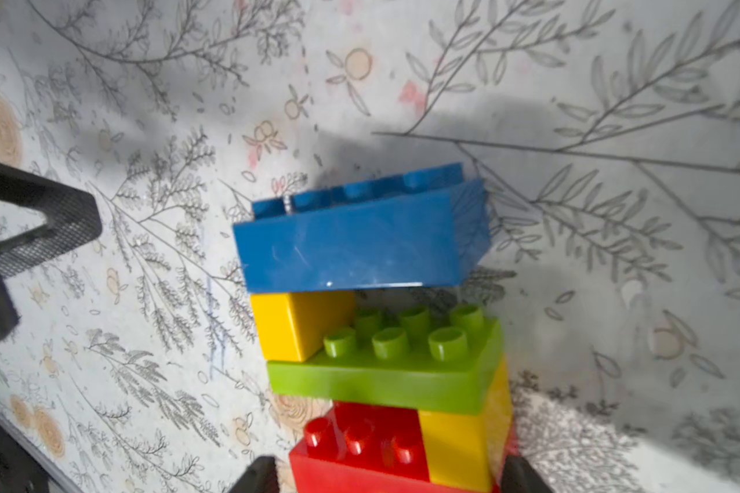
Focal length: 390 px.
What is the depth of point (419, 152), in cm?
11.3
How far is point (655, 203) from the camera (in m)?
0.090
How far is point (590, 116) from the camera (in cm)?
9.2
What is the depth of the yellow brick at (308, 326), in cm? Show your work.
Actual size ~ 2.7 cm
Opposite edges: (257, 329), (349, 324)
Size in the image = sqrt((349 - 257)**2 + (329 - 324)**2) = 92 px
Depth = focal length * actual size / size in the image = 390 * 2.7 / 92 = 11.4 cm
